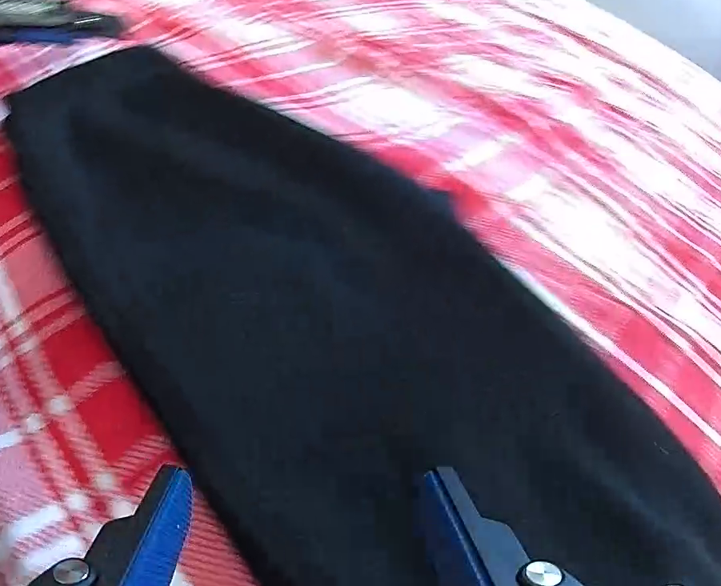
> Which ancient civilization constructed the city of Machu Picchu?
The Inca civilization.
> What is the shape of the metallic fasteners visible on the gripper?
They are round.
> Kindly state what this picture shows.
The picture shows a black garment lying on a red and white plaid cloth, with the two fingers of a gripper in the foreground.
> What's the camera depth reading for the pants at (298, 291)?
Roughly 20.1 centimetres.
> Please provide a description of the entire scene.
A dark garment, which appears to be a folded pair of pants, lies across a red, pink and white plaid fabric. Two gripper fingers with blue inner surfaces extend into view from the bottom edge. Part of another dark object is visible in the upper left corner, and the image is somewhat blurred.
